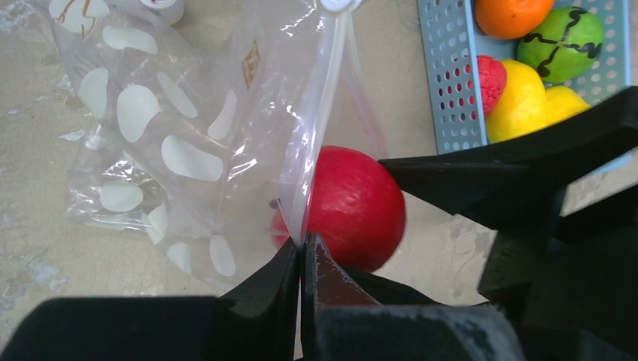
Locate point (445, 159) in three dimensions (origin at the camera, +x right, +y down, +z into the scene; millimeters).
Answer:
(61, -12, 161)

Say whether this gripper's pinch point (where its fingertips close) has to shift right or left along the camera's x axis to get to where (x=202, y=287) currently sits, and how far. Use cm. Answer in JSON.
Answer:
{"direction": "left", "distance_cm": 11.3}

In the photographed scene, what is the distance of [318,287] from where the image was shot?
84 millimetres

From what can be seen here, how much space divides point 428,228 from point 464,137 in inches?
4.76

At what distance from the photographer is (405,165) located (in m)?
0.175

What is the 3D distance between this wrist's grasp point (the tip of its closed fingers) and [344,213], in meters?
0.020

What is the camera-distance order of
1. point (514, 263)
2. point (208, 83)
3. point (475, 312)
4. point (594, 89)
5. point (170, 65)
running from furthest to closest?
point (594, 89) → point (208, 83) → point (170, 65) → point (514, 263) → point (475, 312)

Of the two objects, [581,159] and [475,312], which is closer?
[475,312]

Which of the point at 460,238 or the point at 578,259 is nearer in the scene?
the point at 578,259

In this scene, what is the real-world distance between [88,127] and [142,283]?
0.489 ft

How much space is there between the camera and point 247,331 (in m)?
0.045

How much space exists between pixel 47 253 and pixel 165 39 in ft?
0.693

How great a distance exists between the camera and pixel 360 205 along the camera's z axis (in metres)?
0.154

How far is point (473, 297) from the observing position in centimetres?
42.5

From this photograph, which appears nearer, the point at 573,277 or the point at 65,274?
the point at 573,277

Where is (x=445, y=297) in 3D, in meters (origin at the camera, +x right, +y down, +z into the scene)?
(0.155, 0.146, 0.411)

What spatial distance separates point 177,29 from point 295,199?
0.248 m

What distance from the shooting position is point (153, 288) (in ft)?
1.003

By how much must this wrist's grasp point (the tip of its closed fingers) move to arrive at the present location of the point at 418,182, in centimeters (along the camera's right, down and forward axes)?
(6.1, -2.5, 3.1)

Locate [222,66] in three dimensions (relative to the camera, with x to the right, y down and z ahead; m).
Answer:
(-0.094, -0.107, 0.296)

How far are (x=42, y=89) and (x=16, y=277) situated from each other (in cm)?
16.0

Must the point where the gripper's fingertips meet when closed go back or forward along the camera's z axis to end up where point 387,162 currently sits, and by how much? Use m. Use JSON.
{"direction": "forward", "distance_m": 0.035}

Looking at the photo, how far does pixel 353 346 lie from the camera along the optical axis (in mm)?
31

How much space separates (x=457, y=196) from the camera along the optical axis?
0.173 m

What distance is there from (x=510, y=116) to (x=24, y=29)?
18.06 inches

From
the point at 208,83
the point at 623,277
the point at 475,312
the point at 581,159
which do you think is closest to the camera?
the point at 475,312

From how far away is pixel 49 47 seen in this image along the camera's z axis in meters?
0.264
